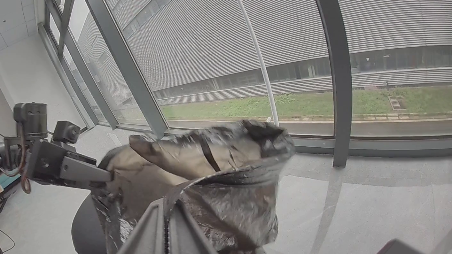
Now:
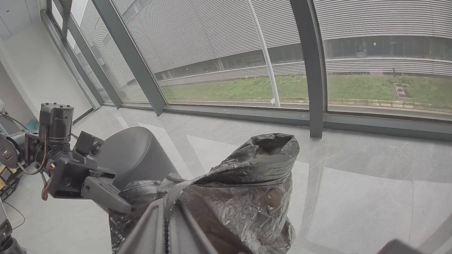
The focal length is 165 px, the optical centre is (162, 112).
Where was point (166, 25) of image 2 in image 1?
[170, 45]
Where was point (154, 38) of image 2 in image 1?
[156, 57]
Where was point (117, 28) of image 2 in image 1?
[117, 46]
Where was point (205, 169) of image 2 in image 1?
hidden
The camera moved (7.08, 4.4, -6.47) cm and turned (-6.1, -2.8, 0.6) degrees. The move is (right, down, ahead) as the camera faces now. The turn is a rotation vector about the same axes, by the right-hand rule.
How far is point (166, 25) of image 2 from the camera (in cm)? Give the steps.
Same point in image 1: (170, 45)
Lens distortion: too large to triangulate
Depth by eye ~ 107.3 cm
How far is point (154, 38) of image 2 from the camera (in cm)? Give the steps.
Same point in image 1: (156, 57)
Lens distortion: small
Without the rotation = (156, 57) rotated by (6.1, 2.8, -0.6) degrees = (163, 37)
Disparity in x = 163 - 154 = 9 px, too small to triangulate
Depth by eye ~ 123.7 cm
